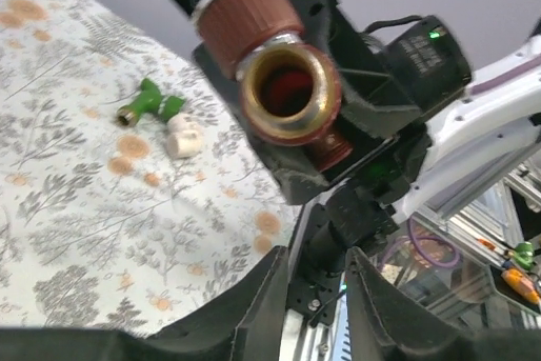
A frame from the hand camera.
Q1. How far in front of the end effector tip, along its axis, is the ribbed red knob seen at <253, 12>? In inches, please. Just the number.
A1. 2.6

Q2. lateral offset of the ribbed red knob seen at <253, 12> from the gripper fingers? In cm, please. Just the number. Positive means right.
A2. -2.2

